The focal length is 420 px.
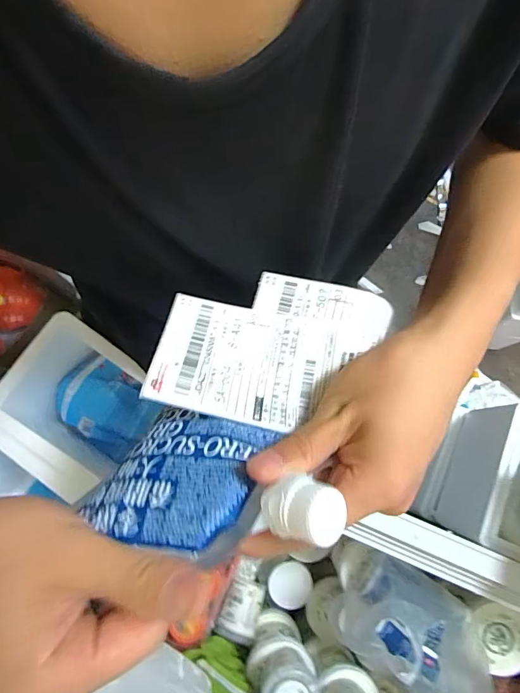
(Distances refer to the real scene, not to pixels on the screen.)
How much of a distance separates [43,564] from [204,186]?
0.17 m

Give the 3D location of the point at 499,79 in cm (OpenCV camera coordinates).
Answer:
(11.8, -13.2, 20.9)

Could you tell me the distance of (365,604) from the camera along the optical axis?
28.53 inches

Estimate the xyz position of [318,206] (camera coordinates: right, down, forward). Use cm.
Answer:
(3.0, -7.3, 22.0)

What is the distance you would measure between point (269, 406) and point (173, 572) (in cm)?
10.0

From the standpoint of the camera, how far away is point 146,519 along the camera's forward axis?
19.5 centimetres

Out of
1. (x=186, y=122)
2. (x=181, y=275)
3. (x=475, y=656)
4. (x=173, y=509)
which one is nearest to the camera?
(x=186, y=122)

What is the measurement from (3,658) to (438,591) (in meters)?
0.75

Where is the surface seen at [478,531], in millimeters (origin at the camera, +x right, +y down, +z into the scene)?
(319, 270, 617)

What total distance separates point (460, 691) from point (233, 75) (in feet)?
2.75

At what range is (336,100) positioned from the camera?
16.8 cm

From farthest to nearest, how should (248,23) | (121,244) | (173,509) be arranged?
(121,244) > (173,509) > (248,23)

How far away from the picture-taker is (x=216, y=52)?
5.62 inches

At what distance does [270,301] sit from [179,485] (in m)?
0.12

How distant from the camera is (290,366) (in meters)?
0.26

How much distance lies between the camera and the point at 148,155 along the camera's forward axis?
0.17 meters

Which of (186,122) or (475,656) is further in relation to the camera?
(475,656)

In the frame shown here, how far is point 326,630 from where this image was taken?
0.86 meters

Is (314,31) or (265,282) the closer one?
(314,31)

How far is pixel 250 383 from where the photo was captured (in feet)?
0.80

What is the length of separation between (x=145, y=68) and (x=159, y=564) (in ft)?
0.60

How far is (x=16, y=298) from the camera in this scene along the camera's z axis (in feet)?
3.77
